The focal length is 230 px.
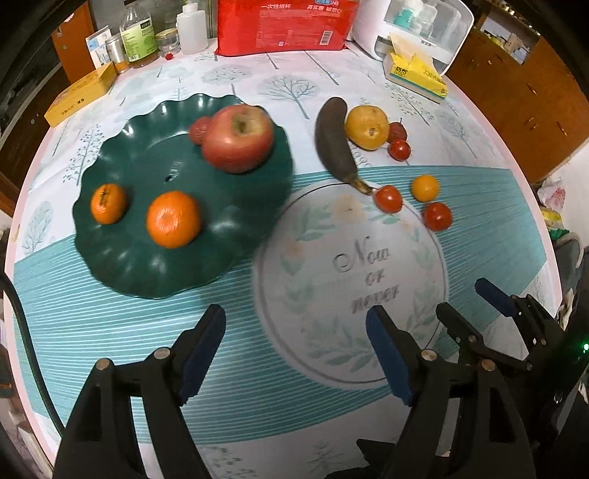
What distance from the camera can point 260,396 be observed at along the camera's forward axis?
15.4cm

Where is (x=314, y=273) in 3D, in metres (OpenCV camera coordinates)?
(0.018, 0.020, 0.192)

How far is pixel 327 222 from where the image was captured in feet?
0.685

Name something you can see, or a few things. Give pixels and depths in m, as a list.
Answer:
- tree-printed tablecloth [331, 265]: 0.196 m
- blackened overripe banana [333, 142]: 0.209 m
- scalloped dark green plastic plate [122, 258]: 0.161 m
- yellow pear [367, 127]: 0.214 m
- large red apple [238, 138]: 0.163 m

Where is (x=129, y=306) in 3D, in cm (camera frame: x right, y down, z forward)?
(-14.8, 5.1, 16.1)

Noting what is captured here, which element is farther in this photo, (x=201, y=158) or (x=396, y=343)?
(x=201, y=158)

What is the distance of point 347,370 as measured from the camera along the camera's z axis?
0.168 metres

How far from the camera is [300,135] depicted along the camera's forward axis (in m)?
0.242

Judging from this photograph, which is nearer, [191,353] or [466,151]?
[191,353]

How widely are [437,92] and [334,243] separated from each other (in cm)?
42.9

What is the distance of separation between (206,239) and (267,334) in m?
0.092

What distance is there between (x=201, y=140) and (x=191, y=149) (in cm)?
1.9

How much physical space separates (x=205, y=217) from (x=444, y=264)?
0.826 feet

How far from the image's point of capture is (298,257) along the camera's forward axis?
0.195 meters

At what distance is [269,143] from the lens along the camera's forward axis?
0.598 ft

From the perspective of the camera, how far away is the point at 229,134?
0.161 metres

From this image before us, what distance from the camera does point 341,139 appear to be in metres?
0.213
